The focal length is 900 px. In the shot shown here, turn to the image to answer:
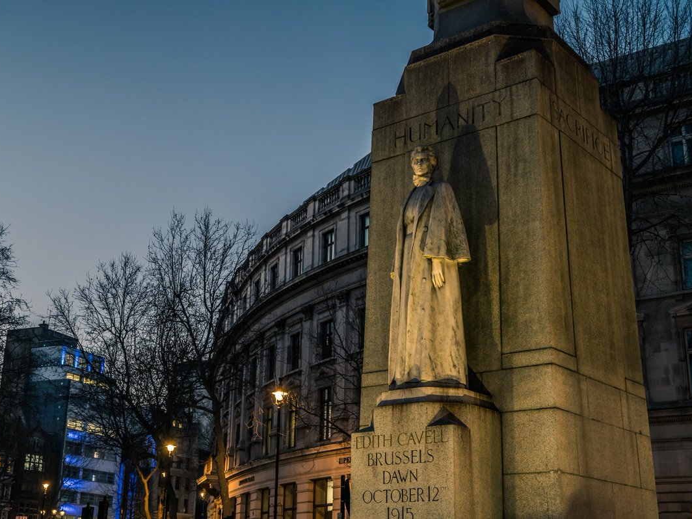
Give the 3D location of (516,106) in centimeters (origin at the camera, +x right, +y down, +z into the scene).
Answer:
(198, -178, 1044)

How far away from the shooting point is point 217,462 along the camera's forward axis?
36373mm

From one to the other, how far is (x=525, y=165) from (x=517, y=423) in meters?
2.89

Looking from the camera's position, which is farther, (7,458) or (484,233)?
(7,458)

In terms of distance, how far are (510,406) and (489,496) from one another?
0.97 metres

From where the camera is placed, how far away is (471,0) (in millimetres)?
11957

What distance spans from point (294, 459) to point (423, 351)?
134ft

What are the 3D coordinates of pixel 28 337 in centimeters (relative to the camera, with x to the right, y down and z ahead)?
(-1488, 365, 4172)

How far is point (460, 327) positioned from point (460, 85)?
10.8ft

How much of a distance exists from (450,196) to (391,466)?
9.67 ft

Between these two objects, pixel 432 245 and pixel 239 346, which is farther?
pixel 239 346

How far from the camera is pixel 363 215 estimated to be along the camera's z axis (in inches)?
1886

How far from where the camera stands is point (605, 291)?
10.8m

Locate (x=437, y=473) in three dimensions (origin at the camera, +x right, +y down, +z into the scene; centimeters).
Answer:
(88, 206, 861)

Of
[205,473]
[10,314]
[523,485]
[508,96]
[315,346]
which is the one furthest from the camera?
[205,473]

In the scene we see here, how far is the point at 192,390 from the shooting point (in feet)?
128

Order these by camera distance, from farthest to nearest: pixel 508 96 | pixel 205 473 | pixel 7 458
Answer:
pixel 7 458 > pixel 205 473 > pixel 508 96

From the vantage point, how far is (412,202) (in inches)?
392

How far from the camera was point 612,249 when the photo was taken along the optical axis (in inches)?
445

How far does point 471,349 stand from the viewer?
32.4 ft

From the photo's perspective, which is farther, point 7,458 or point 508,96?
point 7,458

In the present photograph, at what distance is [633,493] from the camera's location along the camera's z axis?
10.0 m

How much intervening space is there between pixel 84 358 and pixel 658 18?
29.2 m
